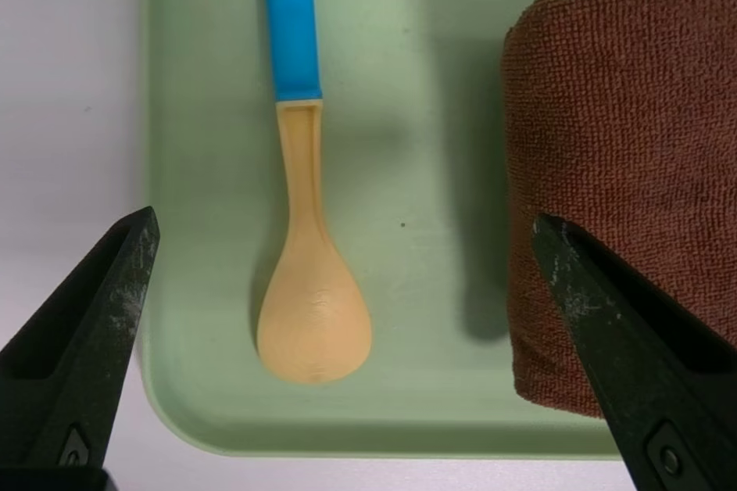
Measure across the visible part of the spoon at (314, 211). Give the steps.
True size ≈ 12.6 cm
Edges: (314, 17), (314, 382)
Size in pixels = 382 - 17 = 365 px
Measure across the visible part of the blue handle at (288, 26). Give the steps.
True size ≈ 1.4 cm
Edges: (269, 28), (315, 25)
Size in pixels = sqrt((315 - 269)^2 + (28 - 25)^2) = 46 px
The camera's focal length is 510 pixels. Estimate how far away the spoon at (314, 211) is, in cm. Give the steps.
Depth = focal length * true size / size in pixels = 510 * 12.6 / 365 = 17.6 cm
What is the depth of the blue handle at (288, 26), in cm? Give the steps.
Depth = focal length * true size / size in pixels = 510 * 1.4 / 46 = 15.5 cm
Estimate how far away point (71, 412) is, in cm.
7.4
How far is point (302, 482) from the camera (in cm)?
20.6
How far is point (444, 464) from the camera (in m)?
0.208
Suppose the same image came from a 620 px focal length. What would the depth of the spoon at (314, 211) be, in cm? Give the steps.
Depth = focal length * true size / size in pixels = 620 * 12.6 / 365 = 21.4 cm
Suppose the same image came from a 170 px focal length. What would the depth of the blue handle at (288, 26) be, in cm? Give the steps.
Depth = focal length * true size / size in pixels = 170 * 1.4 / 46 = 5.2 cm
